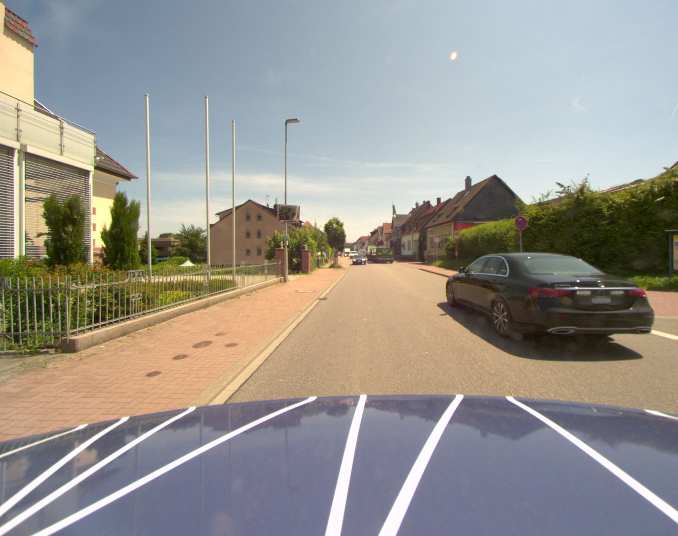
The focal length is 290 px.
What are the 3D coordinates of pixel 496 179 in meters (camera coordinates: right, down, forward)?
(16.88, -9.34, 28.48)

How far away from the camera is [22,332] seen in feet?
18.0

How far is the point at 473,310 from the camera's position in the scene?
5951 millimetres

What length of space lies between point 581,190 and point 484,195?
65.7ft

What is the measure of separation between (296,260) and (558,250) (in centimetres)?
1560

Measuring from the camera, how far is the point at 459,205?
31.6m

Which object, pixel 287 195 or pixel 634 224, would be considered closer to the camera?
pixel 634 224

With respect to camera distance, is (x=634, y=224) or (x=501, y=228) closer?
(x=634, y=224)

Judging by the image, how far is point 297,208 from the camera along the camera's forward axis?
1441cm

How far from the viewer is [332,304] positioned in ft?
30.9

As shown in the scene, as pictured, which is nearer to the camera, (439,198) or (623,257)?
(623,257)

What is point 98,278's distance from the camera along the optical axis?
20.1ft

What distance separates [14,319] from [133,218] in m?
3.27

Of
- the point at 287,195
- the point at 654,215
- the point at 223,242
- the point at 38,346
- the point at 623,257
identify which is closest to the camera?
the point at 38,346

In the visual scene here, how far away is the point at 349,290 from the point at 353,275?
7692 mm

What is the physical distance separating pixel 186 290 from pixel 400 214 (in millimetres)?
53955

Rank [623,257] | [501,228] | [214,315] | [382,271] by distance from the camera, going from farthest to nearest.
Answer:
1. [382,271]
2. [501,228]
3. [623,257]
4. [214,315]

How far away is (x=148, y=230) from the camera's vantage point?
34.2ft

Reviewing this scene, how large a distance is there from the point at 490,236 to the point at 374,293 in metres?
9.82

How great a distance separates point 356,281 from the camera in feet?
54.2

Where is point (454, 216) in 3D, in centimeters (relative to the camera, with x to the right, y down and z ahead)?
(1232, -536, 2879)

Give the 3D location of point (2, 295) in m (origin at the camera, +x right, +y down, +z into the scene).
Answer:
(-5.50, 0.44, 5.27)

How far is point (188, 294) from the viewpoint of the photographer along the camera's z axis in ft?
31.4
